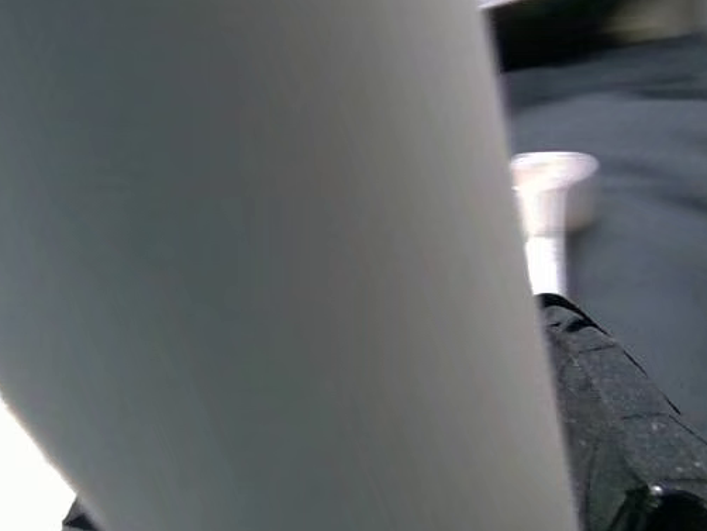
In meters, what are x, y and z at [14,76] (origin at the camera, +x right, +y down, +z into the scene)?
(-0.024, -0.013, 0.039)

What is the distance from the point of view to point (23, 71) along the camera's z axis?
0.039m

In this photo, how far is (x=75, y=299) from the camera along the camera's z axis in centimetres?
4.5

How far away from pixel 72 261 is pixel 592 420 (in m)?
0.057

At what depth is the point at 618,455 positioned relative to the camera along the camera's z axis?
0.062 metres

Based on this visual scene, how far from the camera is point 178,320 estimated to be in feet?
0.153

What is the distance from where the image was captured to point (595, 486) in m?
0.064

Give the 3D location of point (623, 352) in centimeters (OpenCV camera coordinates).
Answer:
(3.4, 1.1, 7.5)

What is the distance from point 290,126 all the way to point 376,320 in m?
0.017

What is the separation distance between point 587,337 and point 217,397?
0.051 m

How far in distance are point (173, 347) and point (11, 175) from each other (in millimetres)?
18

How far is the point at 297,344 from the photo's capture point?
0.048 metres

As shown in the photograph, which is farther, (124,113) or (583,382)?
(583,382)

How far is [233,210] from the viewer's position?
4.4 centimetres

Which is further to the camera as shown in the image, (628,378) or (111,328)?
(628,378)

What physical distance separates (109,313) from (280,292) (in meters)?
0.014

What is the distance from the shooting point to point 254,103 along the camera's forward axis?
0.135ft

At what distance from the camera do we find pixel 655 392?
0.225 ft

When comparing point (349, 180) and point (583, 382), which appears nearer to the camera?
point (349, 180)

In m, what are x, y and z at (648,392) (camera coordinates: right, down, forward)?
(0.034, 0.015, 0.068)

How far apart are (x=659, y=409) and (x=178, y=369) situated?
0.053m
